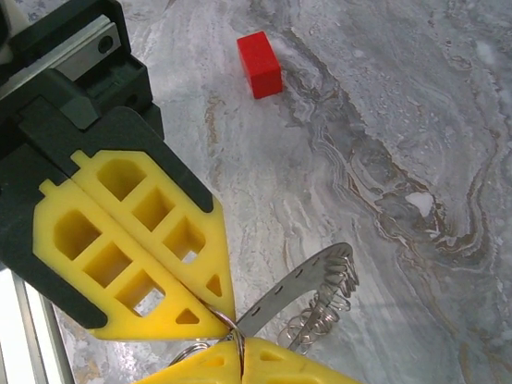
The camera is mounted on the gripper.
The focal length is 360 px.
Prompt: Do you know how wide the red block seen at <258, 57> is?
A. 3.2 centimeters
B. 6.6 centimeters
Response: A

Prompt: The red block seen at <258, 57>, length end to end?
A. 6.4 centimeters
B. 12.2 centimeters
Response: A

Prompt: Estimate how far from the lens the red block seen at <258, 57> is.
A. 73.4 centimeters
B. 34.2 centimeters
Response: B

